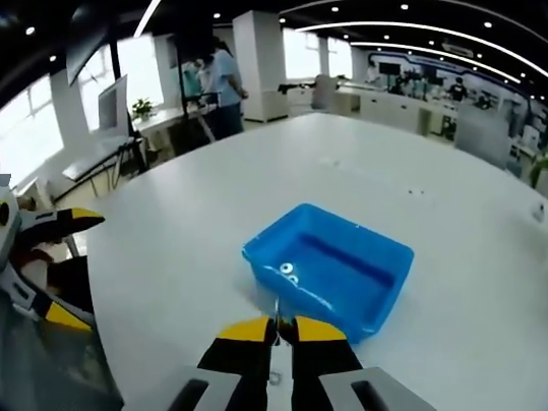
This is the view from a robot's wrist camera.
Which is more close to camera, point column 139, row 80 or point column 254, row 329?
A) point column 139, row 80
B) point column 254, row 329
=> B
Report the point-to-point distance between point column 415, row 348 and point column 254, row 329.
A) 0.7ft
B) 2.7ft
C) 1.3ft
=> A
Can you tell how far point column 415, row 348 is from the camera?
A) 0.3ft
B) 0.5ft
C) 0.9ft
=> B
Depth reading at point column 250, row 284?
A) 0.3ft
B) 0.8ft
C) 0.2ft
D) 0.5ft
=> B
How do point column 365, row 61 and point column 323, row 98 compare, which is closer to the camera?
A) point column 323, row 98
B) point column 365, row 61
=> A
